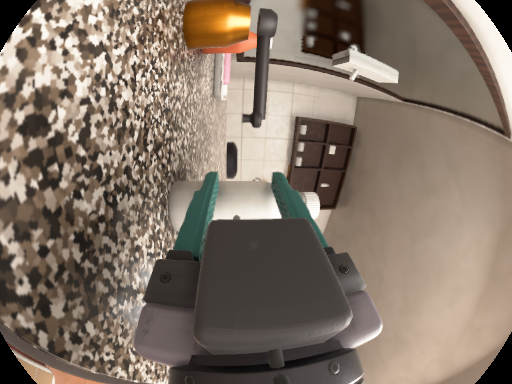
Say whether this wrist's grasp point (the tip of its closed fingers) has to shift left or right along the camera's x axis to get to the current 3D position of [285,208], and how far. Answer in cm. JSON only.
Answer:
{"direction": "right", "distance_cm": 3.1}

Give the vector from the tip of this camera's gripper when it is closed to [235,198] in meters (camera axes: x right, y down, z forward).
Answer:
(-0.009, 0.018, -0.003)

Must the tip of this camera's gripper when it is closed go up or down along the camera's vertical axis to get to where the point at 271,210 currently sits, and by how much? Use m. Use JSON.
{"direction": "down", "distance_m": 0.030}

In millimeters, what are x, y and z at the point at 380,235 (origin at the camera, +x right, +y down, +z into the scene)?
(1448, 506, 1644)

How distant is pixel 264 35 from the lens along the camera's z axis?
15.9 cm

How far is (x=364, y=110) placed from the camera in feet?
6.030

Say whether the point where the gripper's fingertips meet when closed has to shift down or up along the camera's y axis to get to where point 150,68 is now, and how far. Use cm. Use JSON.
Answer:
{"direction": "up", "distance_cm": 8.3}

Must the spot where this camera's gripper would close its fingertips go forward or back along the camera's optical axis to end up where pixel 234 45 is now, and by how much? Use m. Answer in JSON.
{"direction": "forward", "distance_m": 0.045}

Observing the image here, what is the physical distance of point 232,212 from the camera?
6.40 inches

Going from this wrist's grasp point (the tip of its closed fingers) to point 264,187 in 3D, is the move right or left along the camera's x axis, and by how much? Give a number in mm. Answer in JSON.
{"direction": "right", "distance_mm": 19}

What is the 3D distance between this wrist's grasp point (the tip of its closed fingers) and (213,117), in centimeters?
35.1

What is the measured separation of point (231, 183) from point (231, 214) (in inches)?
1.29

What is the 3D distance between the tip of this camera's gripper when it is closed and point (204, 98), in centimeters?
24.0

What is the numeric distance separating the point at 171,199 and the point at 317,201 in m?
0.152

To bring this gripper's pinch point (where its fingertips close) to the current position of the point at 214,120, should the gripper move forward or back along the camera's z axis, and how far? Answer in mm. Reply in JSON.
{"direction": "forward", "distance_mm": 297}

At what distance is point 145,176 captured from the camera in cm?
11.4

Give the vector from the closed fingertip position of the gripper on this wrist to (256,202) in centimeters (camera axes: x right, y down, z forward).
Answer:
(1.1, 2.2, -0.3)

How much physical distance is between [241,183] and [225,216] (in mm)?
38

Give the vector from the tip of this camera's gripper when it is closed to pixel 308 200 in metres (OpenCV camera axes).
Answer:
(0.067, 0.021, 0.017)

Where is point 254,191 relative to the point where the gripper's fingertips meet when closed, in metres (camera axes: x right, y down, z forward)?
(0.009, 0.012, 0.002)
